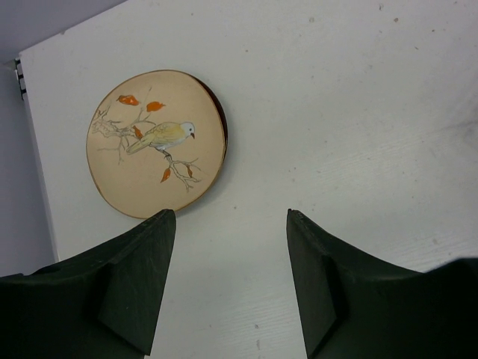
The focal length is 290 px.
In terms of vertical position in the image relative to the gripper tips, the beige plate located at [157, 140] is further up.
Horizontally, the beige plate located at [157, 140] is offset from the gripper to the left.
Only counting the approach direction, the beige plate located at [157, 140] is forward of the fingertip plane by 21.9 cm.
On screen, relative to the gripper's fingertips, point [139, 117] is higher.
